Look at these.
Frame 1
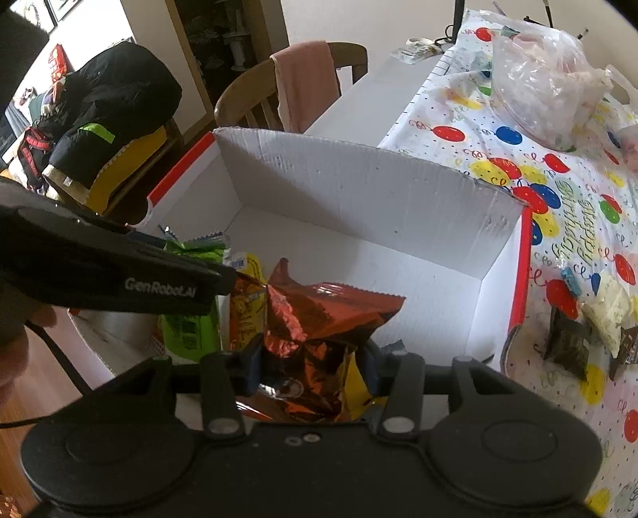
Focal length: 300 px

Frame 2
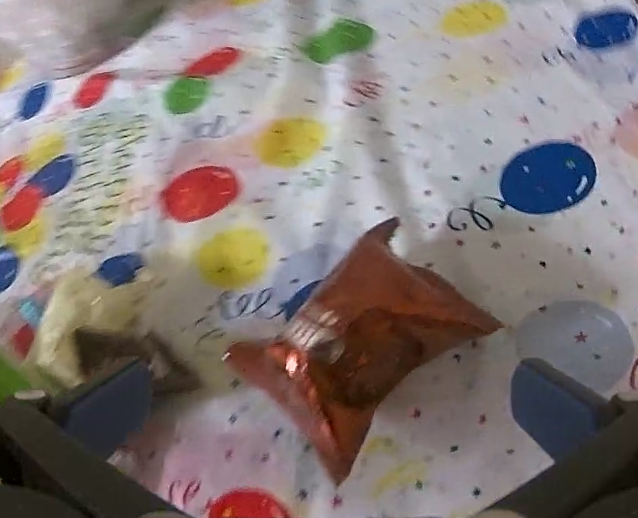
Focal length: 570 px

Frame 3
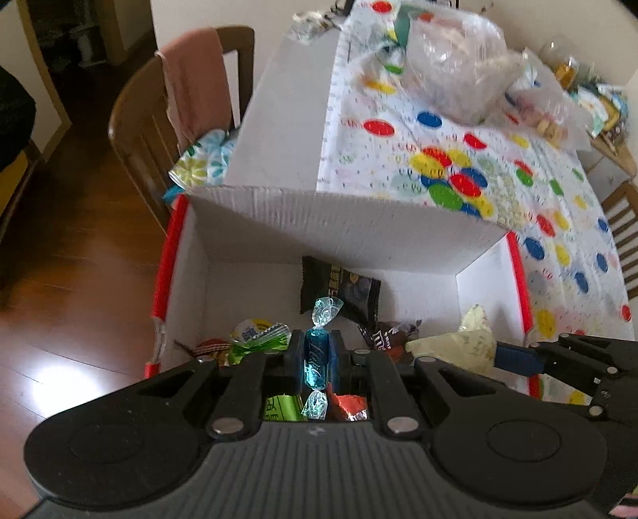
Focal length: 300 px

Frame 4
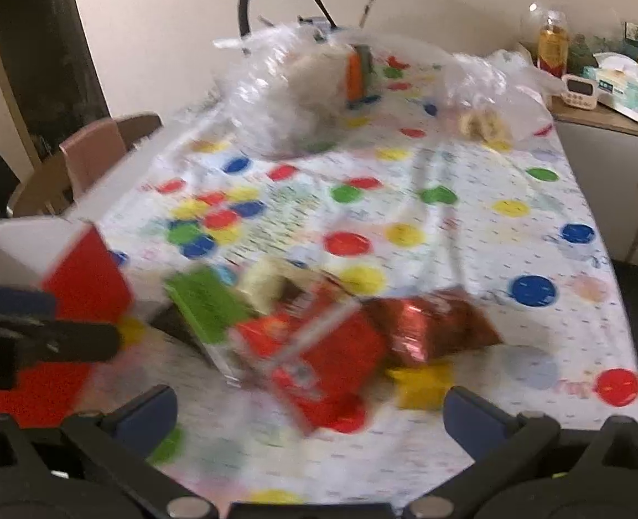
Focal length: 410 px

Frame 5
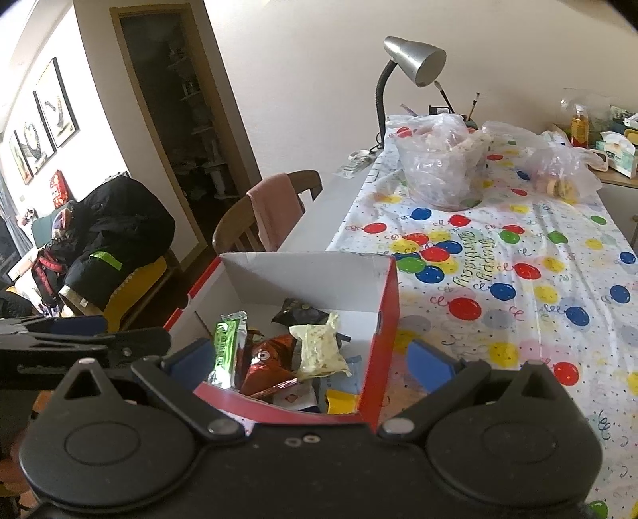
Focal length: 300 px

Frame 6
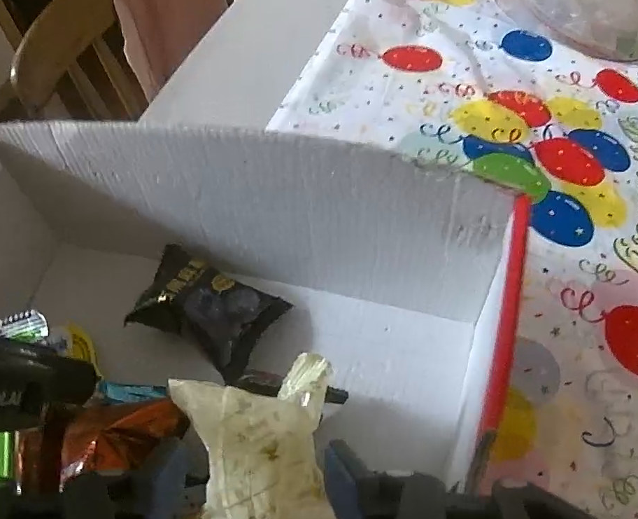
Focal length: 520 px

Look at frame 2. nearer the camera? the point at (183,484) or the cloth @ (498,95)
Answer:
The point at (183,484)
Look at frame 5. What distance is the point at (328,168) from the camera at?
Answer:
1182 mm
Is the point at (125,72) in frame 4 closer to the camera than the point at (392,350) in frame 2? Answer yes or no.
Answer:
No
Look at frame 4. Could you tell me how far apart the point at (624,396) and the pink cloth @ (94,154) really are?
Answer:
1027 mm
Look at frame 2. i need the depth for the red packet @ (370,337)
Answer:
207 mm
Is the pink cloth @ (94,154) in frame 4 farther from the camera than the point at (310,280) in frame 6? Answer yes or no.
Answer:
Yes
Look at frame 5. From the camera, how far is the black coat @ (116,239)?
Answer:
1437 mm
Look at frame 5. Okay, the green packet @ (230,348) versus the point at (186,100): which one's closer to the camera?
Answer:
The green packet @ (230,348)
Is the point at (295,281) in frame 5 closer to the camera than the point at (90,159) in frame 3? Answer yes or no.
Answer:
Yes
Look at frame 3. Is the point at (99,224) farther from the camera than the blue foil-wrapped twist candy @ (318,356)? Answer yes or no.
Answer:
Yes
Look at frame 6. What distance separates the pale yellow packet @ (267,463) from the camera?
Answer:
170 mm
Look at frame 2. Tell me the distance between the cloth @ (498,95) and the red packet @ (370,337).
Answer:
176 mm
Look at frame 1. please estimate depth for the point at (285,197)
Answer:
287 mm
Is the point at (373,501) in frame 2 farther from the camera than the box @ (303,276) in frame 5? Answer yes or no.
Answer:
No
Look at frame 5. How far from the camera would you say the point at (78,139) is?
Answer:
1542 mm
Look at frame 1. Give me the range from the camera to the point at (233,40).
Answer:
2156 mm
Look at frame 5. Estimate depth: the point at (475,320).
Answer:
369 mm
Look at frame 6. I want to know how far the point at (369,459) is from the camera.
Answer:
233 mm
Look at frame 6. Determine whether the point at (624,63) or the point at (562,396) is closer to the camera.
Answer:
The point at (562,396)
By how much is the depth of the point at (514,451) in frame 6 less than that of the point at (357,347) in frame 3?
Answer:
41 mm
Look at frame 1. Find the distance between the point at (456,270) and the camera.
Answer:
255 mm
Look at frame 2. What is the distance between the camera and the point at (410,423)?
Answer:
229 mm
